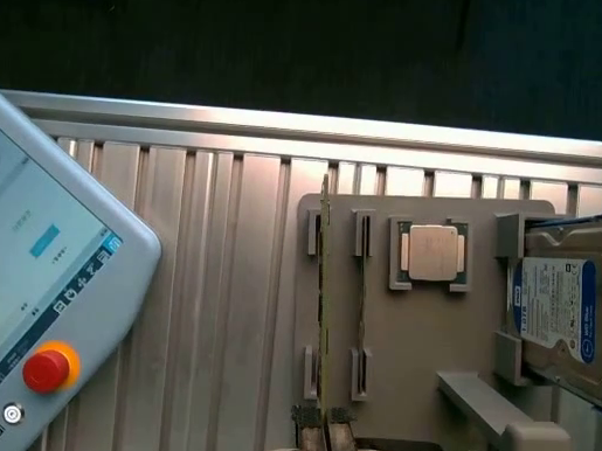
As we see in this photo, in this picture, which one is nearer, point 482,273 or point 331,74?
point 482,273

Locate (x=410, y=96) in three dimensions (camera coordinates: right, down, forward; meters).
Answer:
(0.298, -0.350, 1.259)

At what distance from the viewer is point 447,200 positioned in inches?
14.85

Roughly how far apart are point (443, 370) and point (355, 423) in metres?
0.083

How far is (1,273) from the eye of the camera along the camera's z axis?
0.352 meters

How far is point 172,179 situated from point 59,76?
3.644ft

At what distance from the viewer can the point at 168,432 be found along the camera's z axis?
1.225 ft

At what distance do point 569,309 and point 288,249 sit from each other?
8.09 inches

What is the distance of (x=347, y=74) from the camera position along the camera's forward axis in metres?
1.266

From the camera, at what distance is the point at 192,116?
1.276ft

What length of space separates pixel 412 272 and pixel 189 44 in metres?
1.132

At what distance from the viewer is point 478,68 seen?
1264 mm

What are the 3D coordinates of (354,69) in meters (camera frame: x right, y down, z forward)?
(0.146, -0.424, 1.267)

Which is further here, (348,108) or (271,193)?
(348,108)

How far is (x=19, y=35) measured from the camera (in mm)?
1282

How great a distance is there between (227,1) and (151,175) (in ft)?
3.519

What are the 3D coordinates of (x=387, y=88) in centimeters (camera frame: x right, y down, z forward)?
(23.5, -37.2, 126.2)

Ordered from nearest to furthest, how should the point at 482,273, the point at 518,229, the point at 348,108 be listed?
the point at 518,229 < the point at 482,273 < the point at 348,108

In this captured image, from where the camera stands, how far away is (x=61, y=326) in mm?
343

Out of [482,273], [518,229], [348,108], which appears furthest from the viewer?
[348,108]

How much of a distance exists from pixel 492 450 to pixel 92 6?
142.5 centimetres

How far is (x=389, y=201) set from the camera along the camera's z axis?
1.239 ft
